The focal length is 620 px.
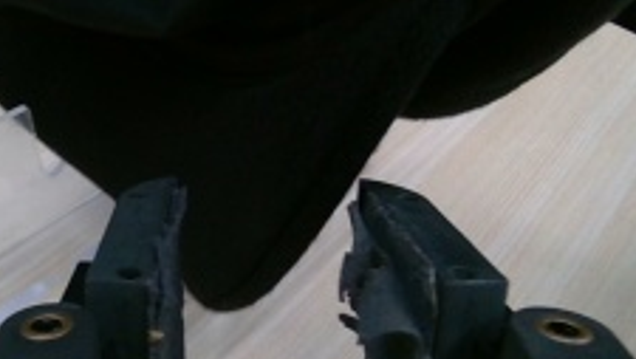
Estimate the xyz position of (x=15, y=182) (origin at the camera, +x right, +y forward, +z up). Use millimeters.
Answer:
(-113, 215, -1)

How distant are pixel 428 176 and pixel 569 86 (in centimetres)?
14.4

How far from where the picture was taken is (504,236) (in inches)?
12.11

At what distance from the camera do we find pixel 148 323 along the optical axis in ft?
0.241

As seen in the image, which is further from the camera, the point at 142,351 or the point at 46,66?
the point at 46,66

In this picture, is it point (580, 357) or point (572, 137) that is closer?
point (580, 357)

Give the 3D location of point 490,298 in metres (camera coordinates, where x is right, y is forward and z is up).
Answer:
(0.021, 0.080, -0.015)

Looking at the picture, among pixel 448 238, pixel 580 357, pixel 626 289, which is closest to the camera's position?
pixel 580 357

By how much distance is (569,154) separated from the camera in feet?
1.196

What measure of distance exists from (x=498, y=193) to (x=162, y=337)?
0.275m

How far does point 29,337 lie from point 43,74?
15.3cm

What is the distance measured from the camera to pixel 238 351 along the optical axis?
232 mm

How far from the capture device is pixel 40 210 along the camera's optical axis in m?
0.236

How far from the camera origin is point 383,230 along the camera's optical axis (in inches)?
3.95

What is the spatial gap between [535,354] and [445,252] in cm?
1.9

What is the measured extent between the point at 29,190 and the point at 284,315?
0.369 ft

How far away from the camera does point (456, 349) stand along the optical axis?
8.1 centimetres

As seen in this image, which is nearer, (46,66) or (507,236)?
(46,66)

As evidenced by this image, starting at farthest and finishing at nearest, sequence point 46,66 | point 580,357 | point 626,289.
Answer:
point 626,289, point 46,66, point 580,357

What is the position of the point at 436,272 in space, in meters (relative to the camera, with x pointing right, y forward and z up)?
(0.015, 0.081, -0.012)

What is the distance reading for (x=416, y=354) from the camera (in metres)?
0.083

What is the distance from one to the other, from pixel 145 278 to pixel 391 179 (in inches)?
9.88

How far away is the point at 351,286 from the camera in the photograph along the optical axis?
103mm
